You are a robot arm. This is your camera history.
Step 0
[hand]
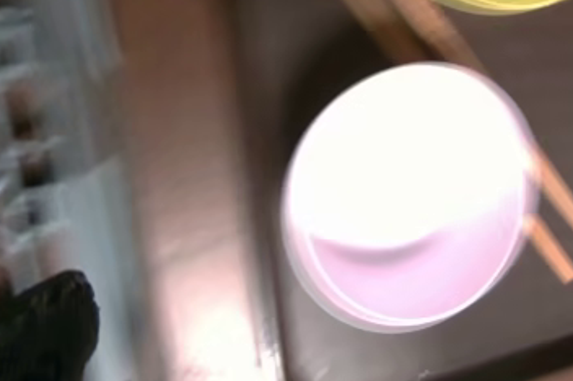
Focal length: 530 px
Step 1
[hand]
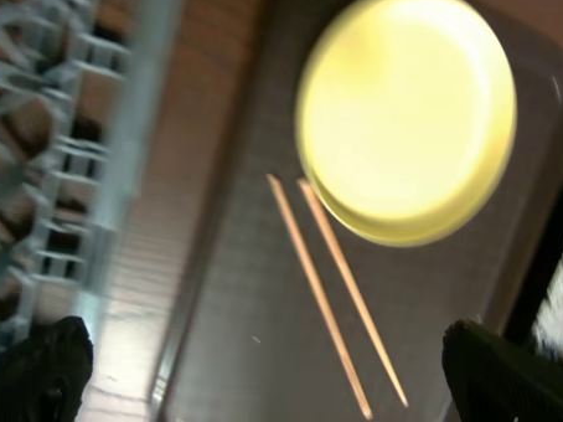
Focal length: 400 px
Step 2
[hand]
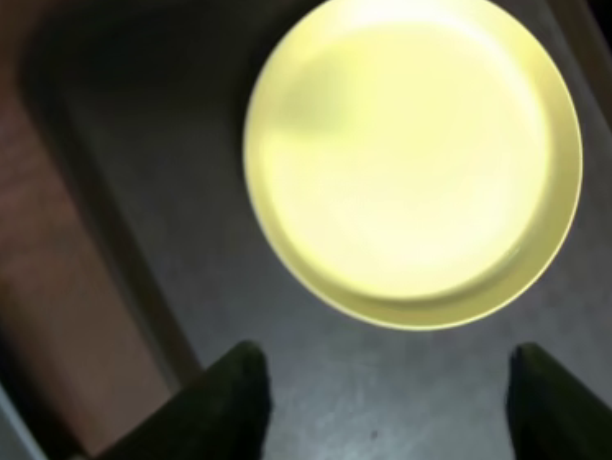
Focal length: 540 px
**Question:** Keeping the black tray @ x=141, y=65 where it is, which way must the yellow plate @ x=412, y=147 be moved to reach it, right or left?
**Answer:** left

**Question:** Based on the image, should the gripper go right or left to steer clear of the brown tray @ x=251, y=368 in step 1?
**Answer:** right

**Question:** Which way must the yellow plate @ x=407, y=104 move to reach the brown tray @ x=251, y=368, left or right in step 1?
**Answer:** left

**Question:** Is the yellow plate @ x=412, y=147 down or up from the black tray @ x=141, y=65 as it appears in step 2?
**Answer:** down

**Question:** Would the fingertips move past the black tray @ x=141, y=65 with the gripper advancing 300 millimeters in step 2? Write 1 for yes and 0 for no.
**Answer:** 1

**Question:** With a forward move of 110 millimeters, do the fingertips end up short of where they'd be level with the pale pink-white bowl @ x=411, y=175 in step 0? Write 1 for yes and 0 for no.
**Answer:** 1

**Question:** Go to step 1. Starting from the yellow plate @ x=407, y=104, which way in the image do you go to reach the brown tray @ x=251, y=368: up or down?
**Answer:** down

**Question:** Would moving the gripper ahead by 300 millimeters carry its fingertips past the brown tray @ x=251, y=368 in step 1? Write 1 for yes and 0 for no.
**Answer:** 1

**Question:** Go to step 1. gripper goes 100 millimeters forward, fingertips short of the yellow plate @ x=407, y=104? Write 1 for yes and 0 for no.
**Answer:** 1

